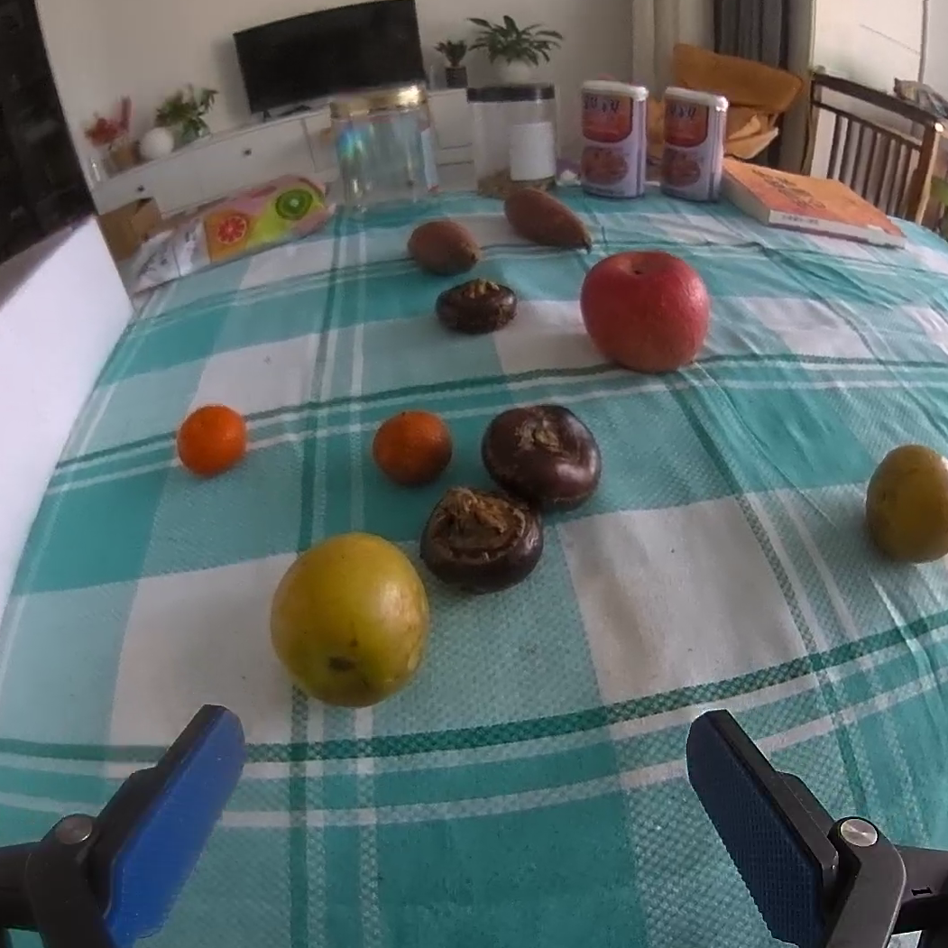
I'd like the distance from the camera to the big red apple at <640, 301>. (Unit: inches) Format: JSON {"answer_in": 9.0}
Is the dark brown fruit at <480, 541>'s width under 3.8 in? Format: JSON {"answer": true}
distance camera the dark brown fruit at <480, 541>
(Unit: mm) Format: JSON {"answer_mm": 181}
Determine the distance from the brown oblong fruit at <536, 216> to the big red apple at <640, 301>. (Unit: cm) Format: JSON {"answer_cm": 18.9}
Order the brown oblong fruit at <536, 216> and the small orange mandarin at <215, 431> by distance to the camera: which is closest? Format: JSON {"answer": "small orange mandarin"}
